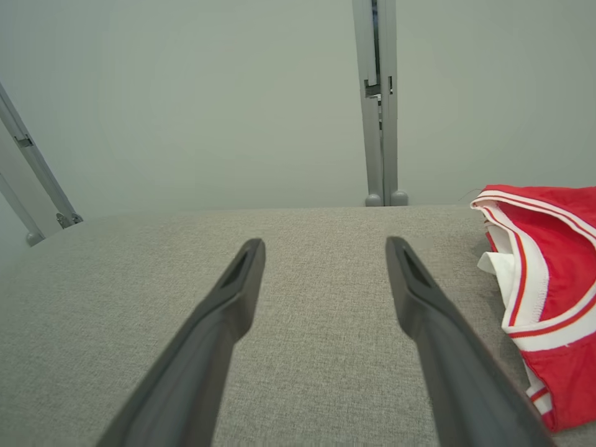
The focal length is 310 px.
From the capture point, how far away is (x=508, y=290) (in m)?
0.204

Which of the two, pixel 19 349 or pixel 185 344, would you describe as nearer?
pixel 185 344

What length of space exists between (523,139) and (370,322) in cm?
52.3

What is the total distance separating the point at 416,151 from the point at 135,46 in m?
0.603

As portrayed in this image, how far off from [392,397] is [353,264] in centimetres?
13.3

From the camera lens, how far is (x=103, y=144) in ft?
2.459

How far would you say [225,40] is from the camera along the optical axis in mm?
573

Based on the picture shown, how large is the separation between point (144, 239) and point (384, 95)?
1.557ft

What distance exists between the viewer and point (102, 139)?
2.438 ft

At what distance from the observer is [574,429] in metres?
0.156

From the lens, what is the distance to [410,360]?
20.8cm

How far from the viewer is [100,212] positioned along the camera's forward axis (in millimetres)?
866

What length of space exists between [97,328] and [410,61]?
0.594 m

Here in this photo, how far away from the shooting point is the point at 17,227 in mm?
772

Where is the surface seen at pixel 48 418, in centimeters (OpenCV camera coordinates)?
(-18.2, 14.2, 22.3)

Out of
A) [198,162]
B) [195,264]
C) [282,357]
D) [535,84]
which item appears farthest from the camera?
[198,162]

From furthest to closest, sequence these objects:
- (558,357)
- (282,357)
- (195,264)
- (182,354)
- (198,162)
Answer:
(198,162) > (195,264) > (282,357) > (558,357) > (182,354)

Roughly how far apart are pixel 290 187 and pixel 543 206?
51.0 centimetres

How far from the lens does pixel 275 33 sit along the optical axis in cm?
54.8

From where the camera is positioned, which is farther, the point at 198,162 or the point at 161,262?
the point at 198,162

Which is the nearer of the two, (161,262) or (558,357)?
(558,357)

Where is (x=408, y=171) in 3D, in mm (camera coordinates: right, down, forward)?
(230, -109, 622)

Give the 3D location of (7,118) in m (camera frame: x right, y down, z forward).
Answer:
(-0.715, -0.259, 0.753)
